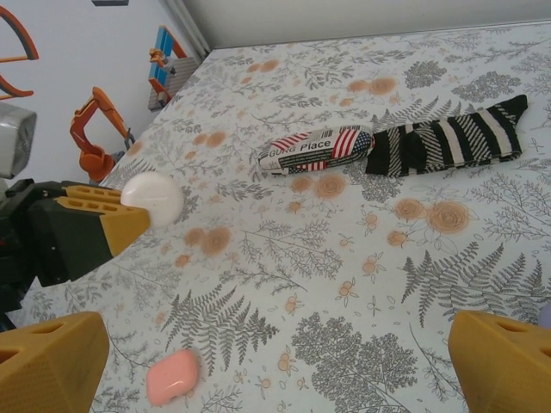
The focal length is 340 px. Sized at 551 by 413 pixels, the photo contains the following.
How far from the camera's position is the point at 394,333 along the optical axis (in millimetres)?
315

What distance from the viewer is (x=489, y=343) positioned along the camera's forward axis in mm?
78

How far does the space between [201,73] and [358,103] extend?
44.0cm

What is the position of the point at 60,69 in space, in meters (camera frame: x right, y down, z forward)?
(-0.426, -0.270, 0.664)

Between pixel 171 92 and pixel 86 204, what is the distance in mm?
699

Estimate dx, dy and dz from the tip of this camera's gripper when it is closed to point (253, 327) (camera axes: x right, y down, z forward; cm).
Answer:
(-2.6, 10.1, 28.2)

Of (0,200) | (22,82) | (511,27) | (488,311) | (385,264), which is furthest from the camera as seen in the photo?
(22,82)

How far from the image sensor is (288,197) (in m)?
0.465

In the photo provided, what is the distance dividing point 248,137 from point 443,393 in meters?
0.447

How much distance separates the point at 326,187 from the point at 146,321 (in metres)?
0.294

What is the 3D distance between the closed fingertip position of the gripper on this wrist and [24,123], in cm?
22.5

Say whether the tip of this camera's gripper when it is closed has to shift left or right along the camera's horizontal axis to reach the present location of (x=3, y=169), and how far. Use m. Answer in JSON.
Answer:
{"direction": "left", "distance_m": 0.174}

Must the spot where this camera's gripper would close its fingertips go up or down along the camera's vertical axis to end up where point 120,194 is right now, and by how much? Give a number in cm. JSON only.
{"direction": "up", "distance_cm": 4.4}

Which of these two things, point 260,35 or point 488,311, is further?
point 260,35

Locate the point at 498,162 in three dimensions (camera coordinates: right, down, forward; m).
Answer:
(0.242, -0.048, 0.367)

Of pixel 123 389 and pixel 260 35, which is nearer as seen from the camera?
pixel 123 389

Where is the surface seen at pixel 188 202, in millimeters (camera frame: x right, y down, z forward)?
(-142, -5, 545)

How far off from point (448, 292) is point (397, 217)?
0.099 metres

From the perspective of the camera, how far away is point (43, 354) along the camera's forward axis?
0.070 m

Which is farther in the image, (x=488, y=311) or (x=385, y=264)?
(x=385, y=264)

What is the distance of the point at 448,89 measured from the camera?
459mm

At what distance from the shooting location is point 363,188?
0.423 meters

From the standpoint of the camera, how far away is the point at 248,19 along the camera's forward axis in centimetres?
78.6

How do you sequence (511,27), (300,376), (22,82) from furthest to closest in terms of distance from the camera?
1. (22,82)
2. (511,27)
3. (300,376)

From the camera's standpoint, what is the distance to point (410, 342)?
0.306 metres

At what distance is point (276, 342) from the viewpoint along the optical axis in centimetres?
35.5

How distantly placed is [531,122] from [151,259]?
20.54 inches
